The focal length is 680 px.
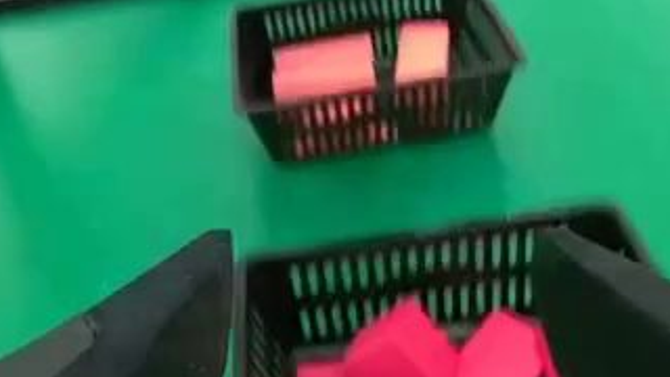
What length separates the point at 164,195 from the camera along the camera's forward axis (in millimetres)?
371

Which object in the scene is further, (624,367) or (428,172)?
(428,172)

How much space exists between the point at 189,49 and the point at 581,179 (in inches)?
10.87

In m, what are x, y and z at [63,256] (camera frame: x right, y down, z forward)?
(-0.139, 0.034, 0.346)

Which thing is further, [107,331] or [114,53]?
[114,53]

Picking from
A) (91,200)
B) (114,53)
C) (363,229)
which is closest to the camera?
(363,229)

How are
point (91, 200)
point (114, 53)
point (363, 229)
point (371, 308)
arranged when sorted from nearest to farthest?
point (371, 308) < point (363, 229) < point (91, 200) < point (114, 53)

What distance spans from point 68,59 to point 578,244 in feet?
1.50

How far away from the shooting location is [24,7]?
543 mm

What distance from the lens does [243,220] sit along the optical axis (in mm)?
351

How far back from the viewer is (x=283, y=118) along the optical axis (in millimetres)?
347

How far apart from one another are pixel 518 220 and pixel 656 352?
193mm

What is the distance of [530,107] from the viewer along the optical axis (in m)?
0.39

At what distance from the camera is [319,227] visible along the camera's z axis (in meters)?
0.34

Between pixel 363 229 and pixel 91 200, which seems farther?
pixel 91 200

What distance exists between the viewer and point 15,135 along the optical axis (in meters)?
0.42

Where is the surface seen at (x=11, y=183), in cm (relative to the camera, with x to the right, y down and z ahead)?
(-19.0, -0.3, 39.1)

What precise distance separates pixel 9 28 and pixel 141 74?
151 millimetres

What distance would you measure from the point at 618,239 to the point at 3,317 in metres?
0.27

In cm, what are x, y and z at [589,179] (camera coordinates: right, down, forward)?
(12.8, -0.5, 34.6)

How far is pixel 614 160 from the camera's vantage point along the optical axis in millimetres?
353

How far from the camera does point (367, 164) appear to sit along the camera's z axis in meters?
0.37

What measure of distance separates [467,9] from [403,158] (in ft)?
0.34
